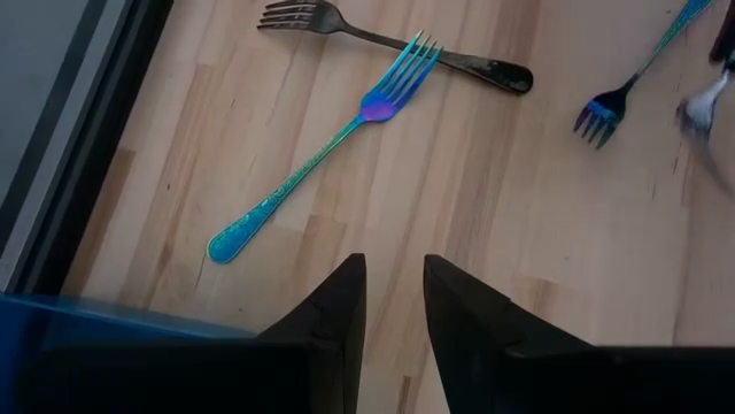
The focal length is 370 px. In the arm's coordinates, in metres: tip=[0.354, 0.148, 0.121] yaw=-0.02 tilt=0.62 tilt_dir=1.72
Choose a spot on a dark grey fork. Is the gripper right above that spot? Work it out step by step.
Dark grey fork: pixel (391, 45)
Spot straight below the gripper: (411, 295)
Offset right in the picture: about -0.009 m
Offset up in the picture: about 0.173 m
Picture right, in the arm's axes = (cos(yaw), sin(yaw)) = (cos(-0.02), sin(-0.02)) = (1.000, -0.020)
Picture up, in the arm's axes = (-sin(yaw), cos(yaw)) = (0.020, 1.000)
Move = offset right * picture right + offset up * picture up = -0.009 * (1.000, -0.020) + 0.173 * (0.020, 1.000) = (-0.006, 0.173) m
Target = tip + move = (0.354, 0.148) + (-0.006, 0.173) = (0.348, 0.321) m
Length of the move = sqrt((-0.006)^2 + 0.173^2) = 0.173 m
Lined up (within 0.02 m)? 0.173 >= 0.02, so no
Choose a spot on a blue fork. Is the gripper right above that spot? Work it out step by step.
Blue fork: pixel (378, 108)
Spot straight below the gripper: (411, 295)
Offset right in the picture: about -0.018 m
Offset up in the picture: about 0.124 m
Picture right, in the arm's axes = (cos(yaw), sin(yaw)) = (cos(-0.02), sin(-0.02)) = (1.000, -0.020)
Picture up, in the arm's axes = (-sin(yaw), cos(yaw)) = (0.020, 1.000)
Move = offset right * picture right + offset up * picture up = -0.018 * (1.000, -0.020) + 0.124 * (0.020, 1.000) = (-0.016, 0.124) m
Target = tip + move = (0.354, 0.148) + (-0.016, 0.124) = (0.338, 0.272) m
Length of the move = sqrt((-0.016)^2 + 0.124^2) = 0.125 m
Lined up (within 0.02 m)? 0.125 >= 0.02, so no
